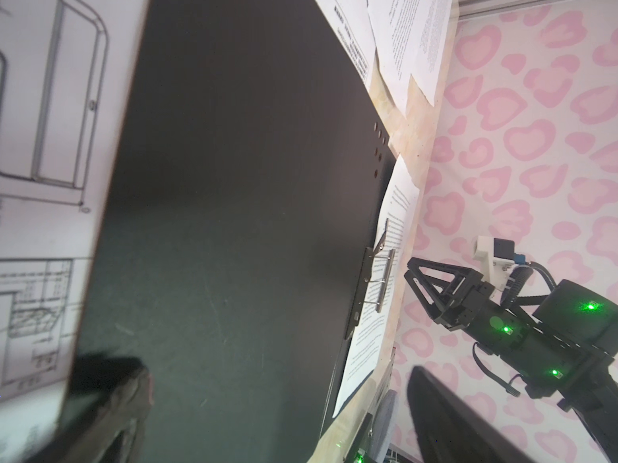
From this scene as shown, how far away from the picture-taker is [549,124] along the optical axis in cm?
54.6

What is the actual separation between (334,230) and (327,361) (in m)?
0.130

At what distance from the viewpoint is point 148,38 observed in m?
0.071

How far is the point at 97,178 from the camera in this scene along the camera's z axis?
6.6 cm

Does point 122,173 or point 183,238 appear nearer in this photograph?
point 122,173

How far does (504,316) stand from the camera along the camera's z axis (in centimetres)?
38.4

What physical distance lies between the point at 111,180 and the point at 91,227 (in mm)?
13

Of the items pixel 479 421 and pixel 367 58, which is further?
pixel 367 58

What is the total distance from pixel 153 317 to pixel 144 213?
0.116 ft

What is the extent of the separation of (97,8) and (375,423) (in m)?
0.690

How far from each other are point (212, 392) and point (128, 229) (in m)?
0.088

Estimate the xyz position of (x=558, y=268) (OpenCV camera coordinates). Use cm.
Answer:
(47.0, 6.6, 57.3)

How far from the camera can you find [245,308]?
134 mm

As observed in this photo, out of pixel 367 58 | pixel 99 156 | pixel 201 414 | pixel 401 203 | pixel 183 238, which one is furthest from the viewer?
pixel 401 203

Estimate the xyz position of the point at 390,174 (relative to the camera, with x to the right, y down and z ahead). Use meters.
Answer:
(0.090, -0.061, 0.320)

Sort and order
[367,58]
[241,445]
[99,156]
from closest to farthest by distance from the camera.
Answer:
[99,156] < [241,445] < [367,58]

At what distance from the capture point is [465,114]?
0.597 meters

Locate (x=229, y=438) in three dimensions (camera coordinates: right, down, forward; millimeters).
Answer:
(-45, 107, 144)

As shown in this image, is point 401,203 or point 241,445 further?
point 401,203

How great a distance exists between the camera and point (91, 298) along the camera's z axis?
70 millimetres

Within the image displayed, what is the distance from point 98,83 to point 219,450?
0.536ft

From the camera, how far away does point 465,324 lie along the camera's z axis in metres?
0.381

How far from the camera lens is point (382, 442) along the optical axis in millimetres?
556
